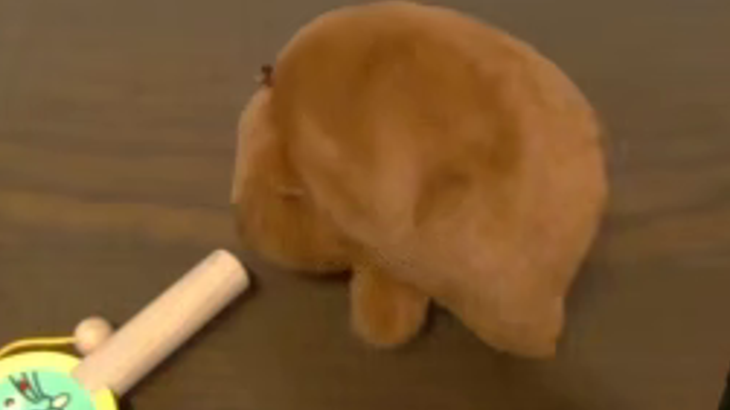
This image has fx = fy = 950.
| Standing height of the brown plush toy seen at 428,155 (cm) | 8.6 |
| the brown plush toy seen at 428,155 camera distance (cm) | 24.5 |
